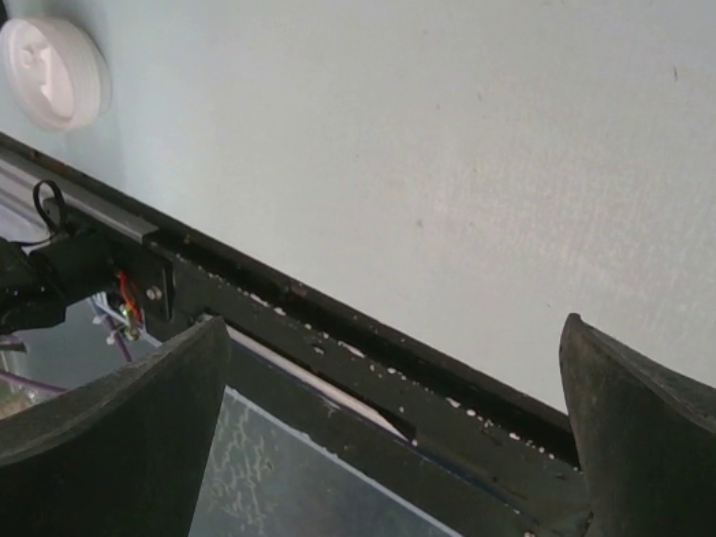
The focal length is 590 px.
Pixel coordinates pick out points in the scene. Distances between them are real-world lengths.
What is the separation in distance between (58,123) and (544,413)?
46.7 centimetres

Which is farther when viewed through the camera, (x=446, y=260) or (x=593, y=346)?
(x=446, y=260)

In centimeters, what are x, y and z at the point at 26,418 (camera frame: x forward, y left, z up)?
(8.9, 4.8, -2.2)

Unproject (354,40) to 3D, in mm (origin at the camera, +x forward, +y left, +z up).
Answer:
(354, 2, 137)

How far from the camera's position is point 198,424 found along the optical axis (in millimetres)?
127

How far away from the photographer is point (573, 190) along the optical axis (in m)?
0.307

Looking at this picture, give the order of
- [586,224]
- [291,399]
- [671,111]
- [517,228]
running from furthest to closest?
[291,399]
[517,228]
[586,224]
[671,111]

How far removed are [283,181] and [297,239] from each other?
0.046 metres

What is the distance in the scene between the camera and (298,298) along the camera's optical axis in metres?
0.485

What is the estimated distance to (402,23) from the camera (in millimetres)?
331

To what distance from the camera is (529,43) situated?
292 millimetres

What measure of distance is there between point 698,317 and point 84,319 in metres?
0.660

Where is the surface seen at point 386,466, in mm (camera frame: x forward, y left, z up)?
(480, -23, -161)

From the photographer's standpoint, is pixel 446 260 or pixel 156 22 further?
pixel 156 22

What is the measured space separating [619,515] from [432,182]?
0.891 feet

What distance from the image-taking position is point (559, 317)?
1.115 ft

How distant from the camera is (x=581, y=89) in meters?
0.285

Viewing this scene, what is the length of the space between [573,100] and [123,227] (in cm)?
44.4

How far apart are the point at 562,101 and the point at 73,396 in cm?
26.8

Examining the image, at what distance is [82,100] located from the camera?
500 mm

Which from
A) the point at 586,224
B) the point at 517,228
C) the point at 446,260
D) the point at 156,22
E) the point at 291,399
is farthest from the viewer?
the point at 291,399

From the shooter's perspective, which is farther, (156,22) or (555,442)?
(156,22)

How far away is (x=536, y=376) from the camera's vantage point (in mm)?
365
